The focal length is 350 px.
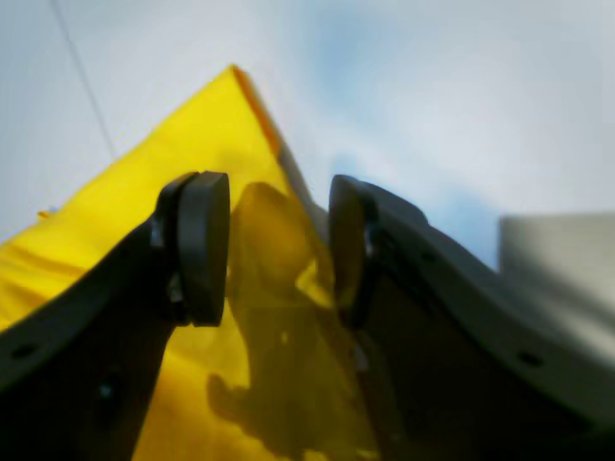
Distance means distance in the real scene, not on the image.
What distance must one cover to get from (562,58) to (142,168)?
0.509ft

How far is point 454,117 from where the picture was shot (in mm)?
106

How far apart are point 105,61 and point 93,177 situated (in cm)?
5.9

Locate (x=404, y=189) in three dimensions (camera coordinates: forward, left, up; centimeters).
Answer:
(11.2, -3.0, 1.3)

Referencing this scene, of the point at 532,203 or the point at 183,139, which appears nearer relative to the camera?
the point at 532,203

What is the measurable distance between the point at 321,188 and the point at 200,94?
6.7cm

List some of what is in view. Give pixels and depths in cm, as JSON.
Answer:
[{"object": "shirt", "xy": [196, 146], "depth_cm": 14.4}, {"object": "table", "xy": [472, 97], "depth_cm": 10.4}]

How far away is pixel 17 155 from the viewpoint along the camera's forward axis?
210 mm

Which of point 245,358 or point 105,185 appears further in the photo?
point 105,185

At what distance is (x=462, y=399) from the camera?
63mm

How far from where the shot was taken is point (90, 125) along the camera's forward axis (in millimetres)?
176

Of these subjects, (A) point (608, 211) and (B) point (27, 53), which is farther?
(B) point (27, 53)

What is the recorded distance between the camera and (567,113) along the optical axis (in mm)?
95

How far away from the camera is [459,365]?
6.3cm

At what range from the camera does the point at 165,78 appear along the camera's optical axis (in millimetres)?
152

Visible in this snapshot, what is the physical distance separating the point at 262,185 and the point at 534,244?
0.276ft

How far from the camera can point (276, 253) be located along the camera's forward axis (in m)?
0.12

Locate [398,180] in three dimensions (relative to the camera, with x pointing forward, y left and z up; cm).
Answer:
(11.3, -2.8, 1.5)
